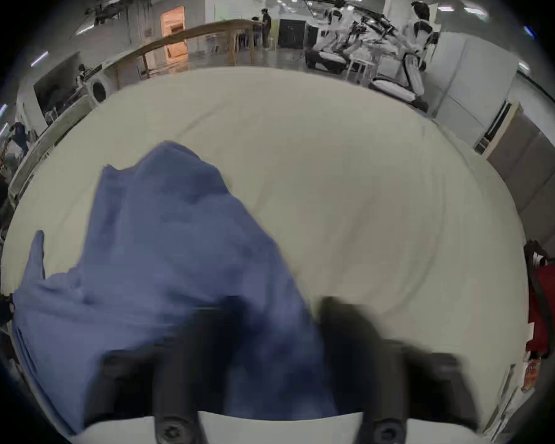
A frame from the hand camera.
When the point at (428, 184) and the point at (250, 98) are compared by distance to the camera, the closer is the point at (428, 184).
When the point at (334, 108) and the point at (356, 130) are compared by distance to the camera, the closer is the point at (356, 130).
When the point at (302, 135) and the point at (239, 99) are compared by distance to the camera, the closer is the point at (302, 135).
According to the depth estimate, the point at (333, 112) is 258 millimeters from the camera.
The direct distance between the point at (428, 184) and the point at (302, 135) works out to 187 millimeters.
